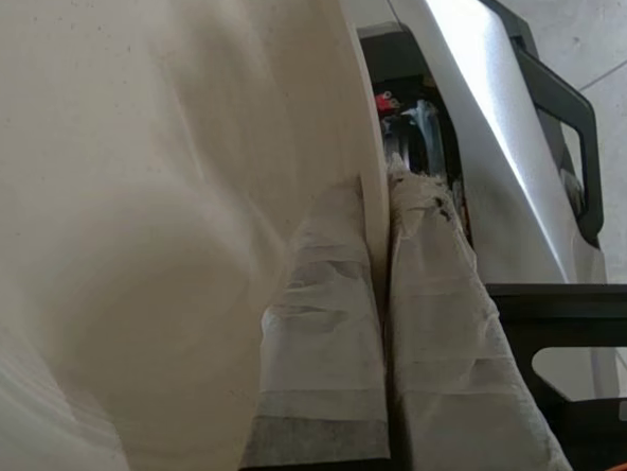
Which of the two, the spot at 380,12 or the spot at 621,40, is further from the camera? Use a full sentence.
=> Comparing the spot at 621,40 and the spot at 380,12, the more distant object is the spot at 621,40.
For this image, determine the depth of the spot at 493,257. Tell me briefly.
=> The depth of the spot at 493,257 is 28.8 inches.
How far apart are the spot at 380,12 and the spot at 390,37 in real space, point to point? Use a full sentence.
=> The distance of the spot at 380,12 from the spot at 390,37 is about 1.1 inches.
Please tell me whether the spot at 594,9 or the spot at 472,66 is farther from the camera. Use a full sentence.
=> Comparing the spot at 594,9 with the spot at 472,66, the object at greater depth is the spot at 594,9.
